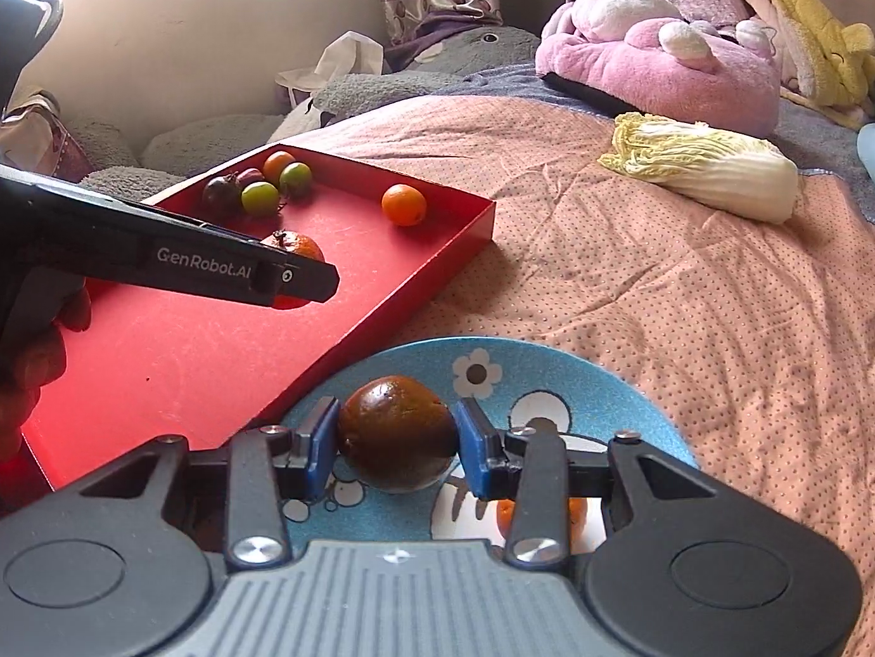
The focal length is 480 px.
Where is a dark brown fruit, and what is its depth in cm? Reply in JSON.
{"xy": [396, 434], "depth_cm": 12.1}
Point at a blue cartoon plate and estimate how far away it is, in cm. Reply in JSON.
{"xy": [590, 383], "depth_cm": 22.9}
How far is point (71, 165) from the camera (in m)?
0.786
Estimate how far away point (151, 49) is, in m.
1.013
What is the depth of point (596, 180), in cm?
40.4
